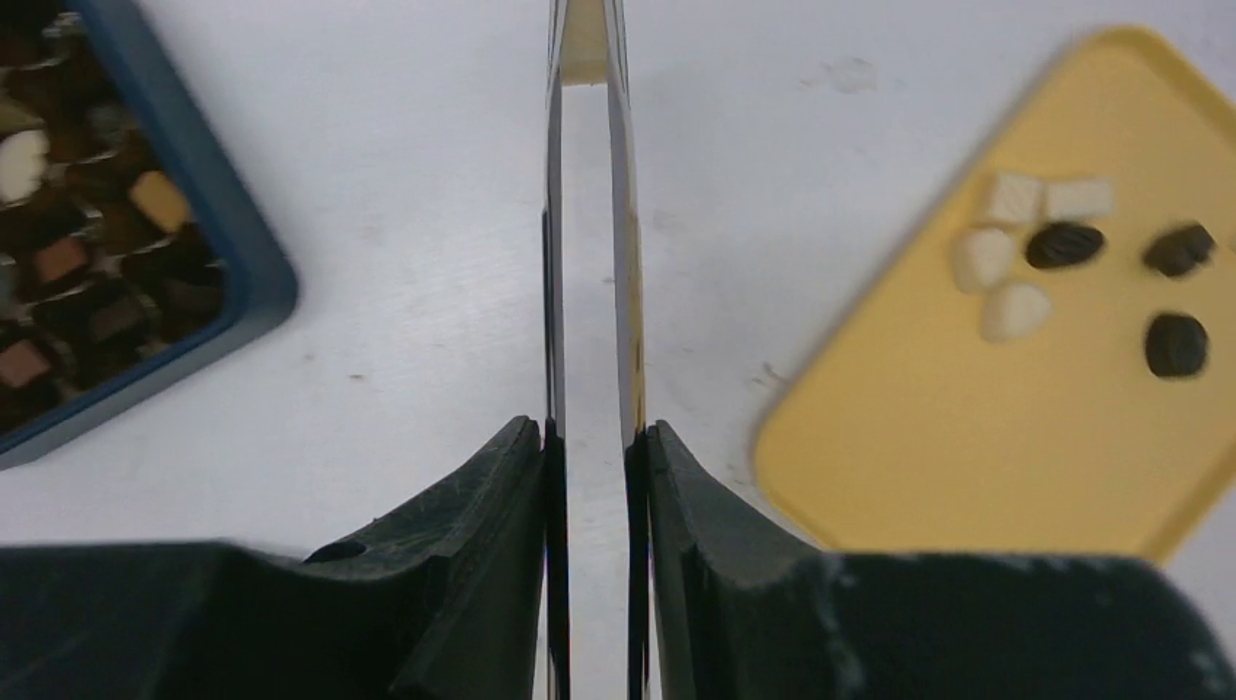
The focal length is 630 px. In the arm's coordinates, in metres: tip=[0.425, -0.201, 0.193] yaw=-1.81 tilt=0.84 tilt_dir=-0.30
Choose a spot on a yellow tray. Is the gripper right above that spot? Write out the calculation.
Yellow tray: pixel (946, 441)
Spot straight below the gripper: (585, 374)
Offset right in the image ≈ 0.194 m
Offset up in the image ≈ -0.035 m
Image right, in the arm's axes = (cos(yaw), sin(yaw)) = (cos(-1.81), sin(-1.81)) = (-0.237, -0.972)
Image up, in the arm's axes = (-sin(yaw), cos(yaw)) = (0.972, -0.237)
Move = offset right × image right + offset up × image up = 0.194 × (-0.237, -0.972) + (-0.035) × (0.972, -0.237) = (-0.080, -0.180) m
Target = tip + move = (0.425, -0.201) + (-0.080, -0.180) = (0.345, -0.381) m
Length of the move = √((-0.080)² + (-0.180)²) = 0.197 m
Lined up (within 0.02 m)? 0.197 ≥ 0.02, so no
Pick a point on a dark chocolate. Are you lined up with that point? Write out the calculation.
Dark chocolate: pixel (1178, 343)
Spot straight below the gripper: (585, 374)
Offset right in the image ≈ 0.307 m
Offset up in the image ≈ 0.018 m
Image right, in the arm's axes = (cos(yaw), sin(yaw)) = (cos(-1.81), sin(-1.81)) = (-0.237, -0.972)
Image up, in the arm's axes = (-sin(yaw), cos(yaw)) = (0.972, -0.237)
Move = offset right × image right + offset up × image up = 0.307 × (-0.237, -0.972) + 0.018 × (0.972, -0.237) = (-0.055, -0.303) m
Target = tip + move = (0.425, -0.201) + (-0.055, -0.303) = (0.370, -0.504) m
Length of the move = √((-0.055)² + (-0.303)²) = 0.308 m
Lined up (within 0.02 m)? 0.308 ≥ 0.02, so no
